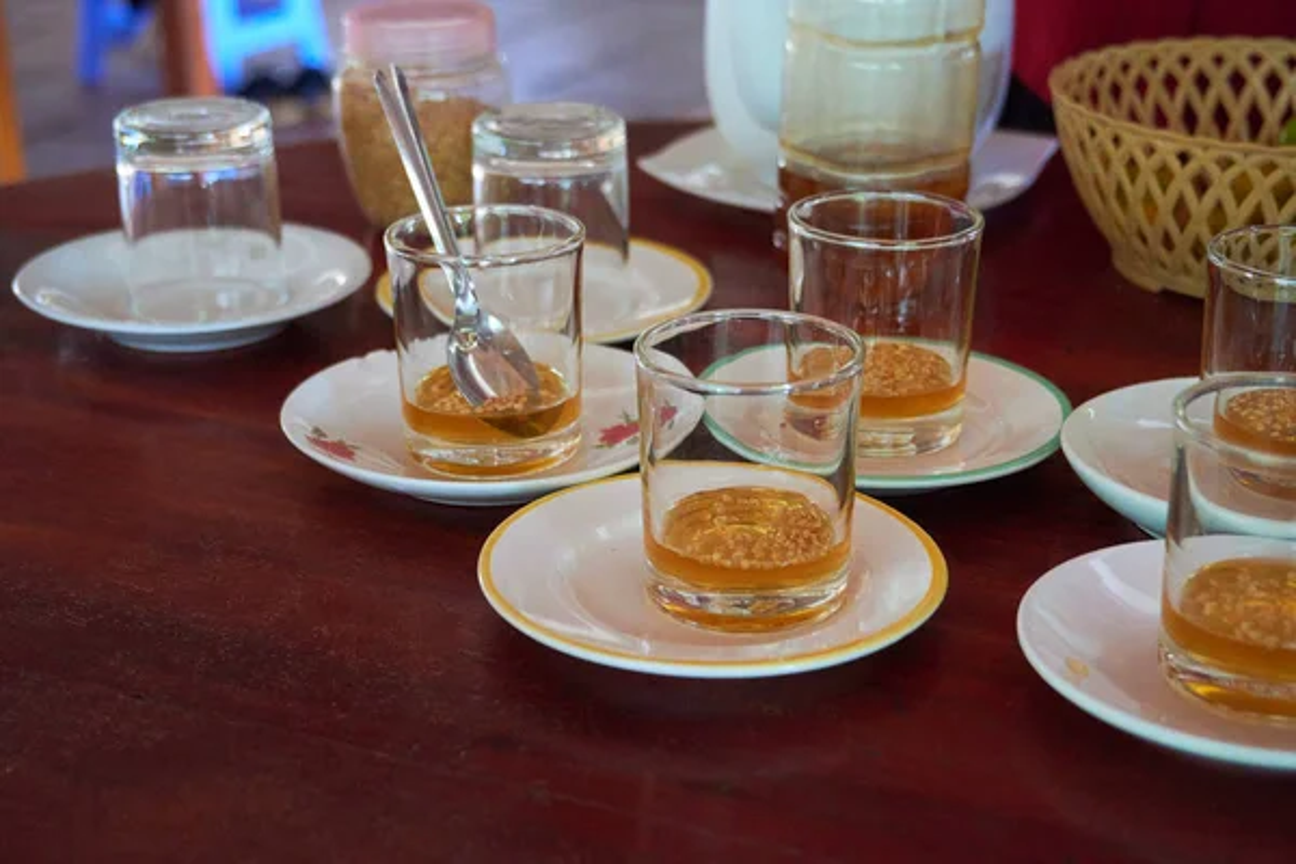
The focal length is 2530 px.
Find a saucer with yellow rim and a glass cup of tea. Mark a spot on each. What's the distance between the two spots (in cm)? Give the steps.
Saucer with yellow rim: at (616, 614), depth ≈ 73.6 cm
Glass cup of tea: at (748, 465), depth ≈ 74.9 cm
Difference across the image ≈ 5.8 cm
Depth difference = 74.9 - 73.6 = 1.3 cm
Straight-line distance = √(difference across the image² + depth difference²) = √(5.8² + 1.3²) = 5.9 cm
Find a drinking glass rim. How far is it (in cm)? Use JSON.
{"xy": [746, 387], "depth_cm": 71.2}
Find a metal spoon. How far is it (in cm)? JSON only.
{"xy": [474, 325], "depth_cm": 86.6}
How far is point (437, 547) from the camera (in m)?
0.795
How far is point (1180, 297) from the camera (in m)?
1.010
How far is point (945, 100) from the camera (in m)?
1.000
